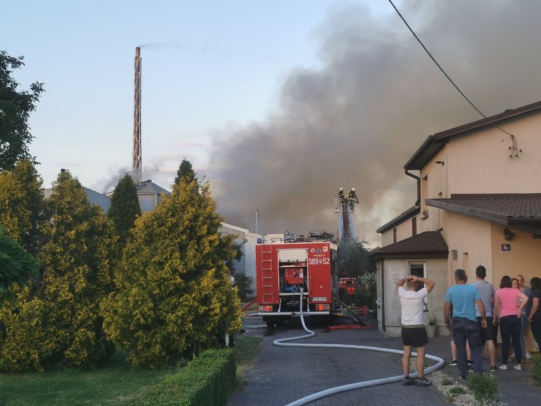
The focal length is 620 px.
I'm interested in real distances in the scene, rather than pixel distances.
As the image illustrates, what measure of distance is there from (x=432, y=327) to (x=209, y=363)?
10.3 m

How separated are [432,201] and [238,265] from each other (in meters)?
39.8

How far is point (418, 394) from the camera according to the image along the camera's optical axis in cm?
933

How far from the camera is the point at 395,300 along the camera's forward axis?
18625 mm

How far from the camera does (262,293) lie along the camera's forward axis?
2264cm

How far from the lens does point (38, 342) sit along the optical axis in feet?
39.2

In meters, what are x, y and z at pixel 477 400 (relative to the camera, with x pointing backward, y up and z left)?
(-7.59, -2.43, -2.55)

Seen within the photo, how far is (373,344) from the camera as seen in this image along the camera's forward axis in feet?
54.3

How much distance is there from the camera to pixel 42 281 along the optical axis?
12.5 metres

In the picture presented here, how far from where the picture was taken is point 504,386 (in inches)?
381

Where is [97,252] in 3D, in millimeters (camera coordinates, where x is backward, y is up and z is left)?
(-13078, -1049, 3663)

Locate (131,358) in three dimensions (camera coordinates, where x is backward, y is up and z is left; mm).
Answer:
(-11922, -3002, 2690)

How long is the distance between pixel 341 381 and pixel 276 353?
452cm

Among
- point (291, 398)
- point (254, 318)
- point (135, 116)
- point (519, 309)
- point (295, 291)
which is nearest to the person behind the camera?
point (291, 398)

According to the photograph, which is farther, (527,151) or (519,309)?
(527,151)

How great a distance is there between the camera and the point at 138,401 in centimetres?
770

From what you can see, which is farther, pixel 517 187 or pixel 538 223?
pixel 517 187

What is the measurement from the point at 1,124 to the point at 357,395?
62.4 ft

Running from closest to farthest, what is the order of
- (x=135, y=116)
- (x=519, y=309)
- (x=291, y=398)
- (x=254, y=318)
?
(x=291, y=398) → (x=519, y=309) → (x=254, y=318) → (x=135, y=116)

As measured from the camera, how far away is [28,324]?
11.9 metres

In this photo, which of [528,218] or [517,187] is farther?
[517,187]

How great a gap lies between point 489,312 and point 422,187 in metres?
12.9

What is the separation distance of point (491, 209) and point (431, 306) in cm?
550
